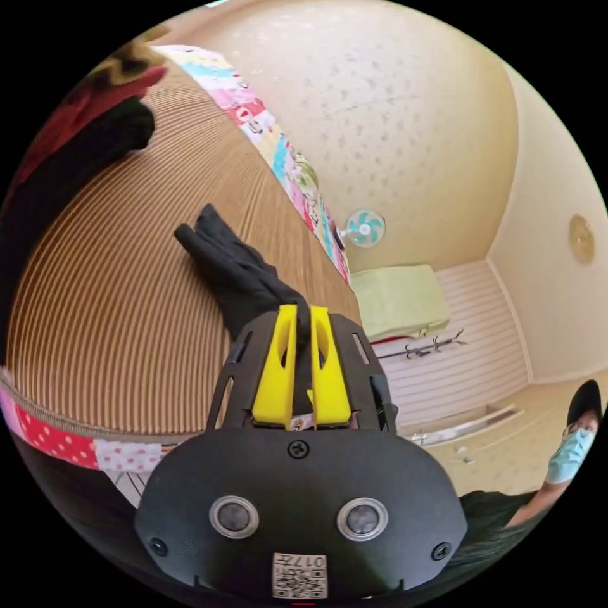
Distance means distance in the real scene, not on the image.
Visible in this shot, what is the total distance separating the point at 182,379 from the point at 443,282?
11.306ft

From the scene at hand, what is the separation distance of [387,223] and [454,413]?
2.780 meters

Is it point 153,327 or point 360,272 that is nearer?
point 153,327

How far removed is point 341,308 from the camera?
1082 mm

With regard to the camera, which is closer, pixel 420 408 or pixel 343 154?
pixel 343 154

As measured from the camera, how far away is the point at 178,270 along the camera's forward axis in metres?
0.224

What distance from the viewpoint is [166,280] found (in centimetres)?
20.2

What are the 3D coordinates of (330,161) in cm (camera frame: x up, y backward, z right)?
(128.8, -122.6, 20.1)

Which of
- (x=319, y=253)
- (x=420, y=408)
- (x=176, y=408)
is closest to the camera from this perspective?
(x=176, y=408)

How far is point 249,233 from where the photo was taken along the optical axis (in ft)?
1.396

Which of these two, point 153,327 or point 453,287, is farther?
point 453,287

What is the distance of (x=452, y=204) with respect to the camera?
1476 mm

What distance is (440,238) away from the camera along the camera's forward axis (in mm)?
1969

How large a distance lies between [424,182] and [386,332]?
74.78 inches

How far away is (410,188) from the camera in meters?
1.405

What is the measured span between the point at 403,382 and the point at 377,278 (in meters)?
1.594

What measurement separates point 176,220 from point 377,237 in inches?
68.50

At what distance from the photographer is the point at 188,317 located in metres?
0.226

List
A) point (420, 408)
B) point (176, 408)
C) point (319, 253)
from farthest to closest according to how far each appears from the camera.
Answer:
1. point (420, 408)
2. point (319, 253)
3. point (176, 408)

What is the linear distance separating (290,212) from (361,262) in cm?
190.9

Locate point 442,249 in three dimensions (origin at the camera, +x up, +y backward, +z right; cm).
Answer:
(91.0, -215.3, 203.5)

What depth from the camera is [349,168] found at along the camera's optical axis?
127.5 centimetres

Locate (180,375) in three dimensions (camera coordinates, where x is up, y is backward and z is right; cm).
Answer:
(-8.6, -19.1, -16.7)
